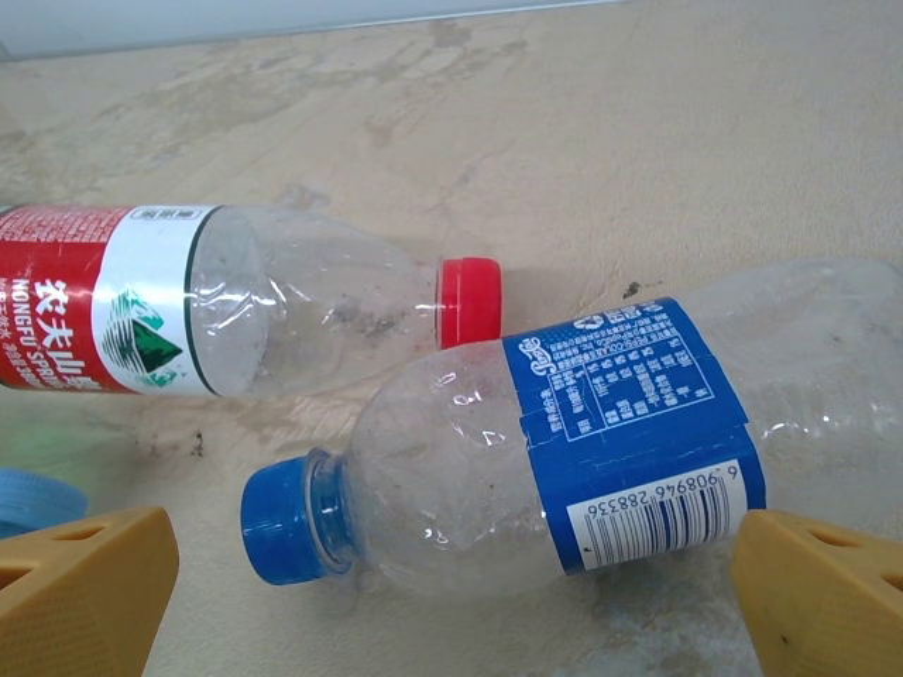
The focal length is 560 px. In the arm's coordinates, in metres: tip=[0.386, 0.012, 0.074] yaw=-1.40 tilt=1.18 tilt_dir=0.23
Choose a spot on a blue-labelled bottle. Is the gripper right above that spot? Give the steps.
Blue-labelled bottle: pixel (565, 452)
Spot straight below the gripper: (469, 579)
Offset right in the image ≈ 0.022 m
Offset up in the image ≈ 0.020 m
Image right, in the arm's axes = (cos(yaw), sin(yaw)) = (cos(-1.40), sin(-1.40)) = (0.170, -0.985)
Image up, in the arm's axes = (-sin(yaw), cos(yaw)) = (0.985, 0.170)
Move = offset right * image right + offset up * image up = 0.022 * (0.170, -0.985) + 0.020 * (0.985, 0.170) = (0.023, -0.018) m
New position = tip + move = (0.386, 0.012) + (0.023, -0.018) = (0.409, -0.006) m
Distance to move = sqrt(0.023^2 + (-0.018)^2) = 0.029 m
Lined up (within 0.02 m)? 0.029 >= 0.02, so no
